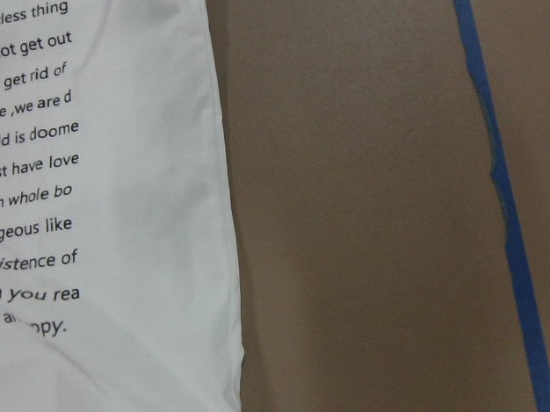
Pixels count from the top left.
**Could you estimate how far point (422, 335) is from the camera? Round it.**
0.22 m

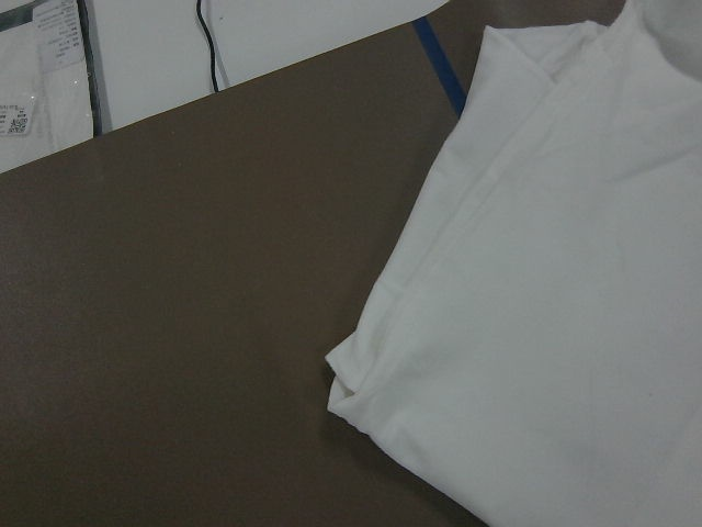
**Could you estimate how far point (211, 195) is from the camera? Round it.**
0.32 m

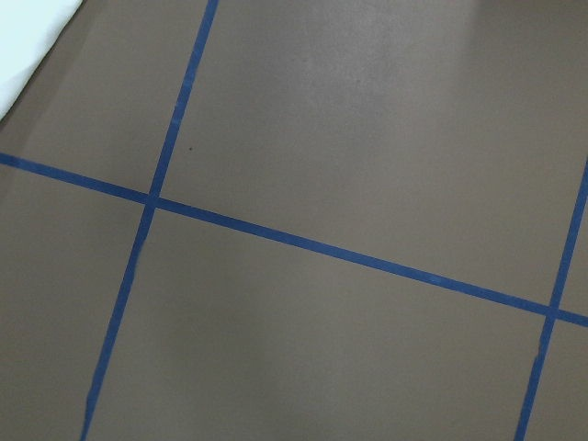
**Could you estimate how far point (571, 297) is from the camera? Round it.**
0.42 m

